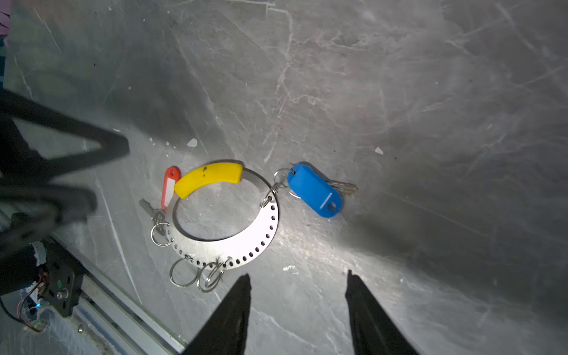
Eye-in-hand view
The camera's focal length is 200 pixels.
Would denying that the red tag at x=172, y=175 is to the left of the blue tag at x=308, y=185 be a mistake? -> yes
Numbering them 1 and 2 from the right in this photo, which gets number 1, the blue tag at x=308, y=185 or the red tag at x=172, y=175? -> the blue tag
